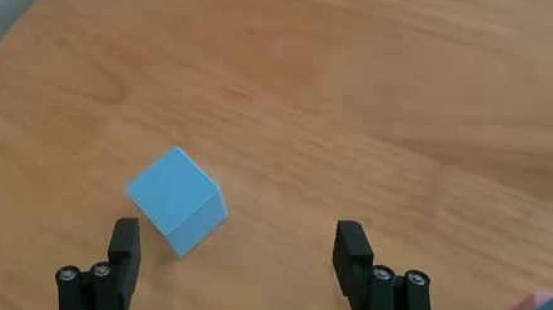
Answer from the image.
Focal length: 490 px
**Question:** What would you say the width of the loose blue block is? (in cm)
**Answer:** About 3.1 cm.

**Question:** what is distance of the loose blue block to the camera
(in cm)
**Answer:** About 20.6 cm.

